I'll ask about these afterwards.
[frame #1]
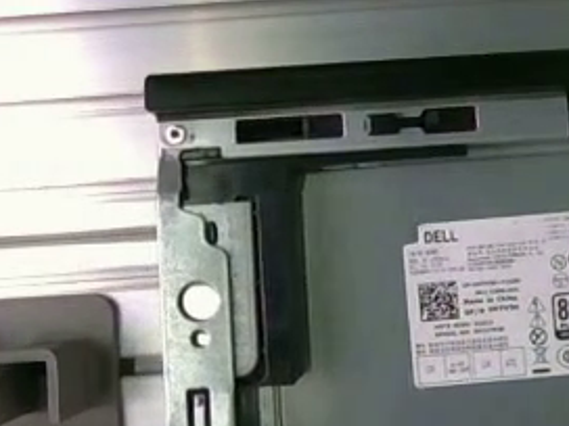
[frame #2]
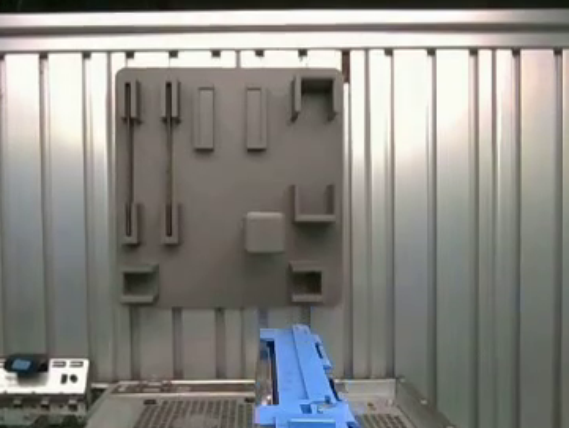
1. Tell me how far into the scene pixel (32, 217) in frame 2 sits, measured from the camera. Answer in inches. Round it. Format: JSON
{"answer_in": 22}
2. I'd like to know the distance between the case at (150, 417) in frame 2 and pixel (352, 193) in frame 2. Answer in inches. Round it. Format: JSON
{"answer_in": 11}
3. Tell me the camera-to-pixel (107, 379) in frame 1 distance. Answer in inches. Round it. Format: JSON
{"answer_in": 15}
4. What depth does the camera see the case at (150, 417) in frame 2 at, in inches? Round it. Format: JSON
{"answer_in": 18}
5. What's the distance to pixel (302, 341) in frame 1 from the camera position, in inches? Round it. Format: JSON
{"answer_in": 8}
